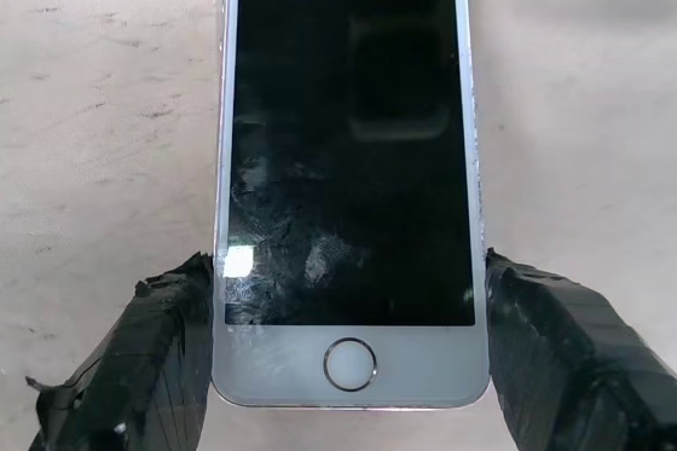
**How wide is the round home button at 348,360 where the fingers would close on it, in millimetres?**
10 millimetres

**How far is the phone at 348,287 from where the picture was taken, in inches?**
3.7 inches

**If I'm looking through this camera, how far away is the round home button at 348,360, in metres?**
0.093 metres

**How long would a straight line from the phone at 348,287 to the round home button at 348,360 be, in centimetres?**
1.4 centimetres

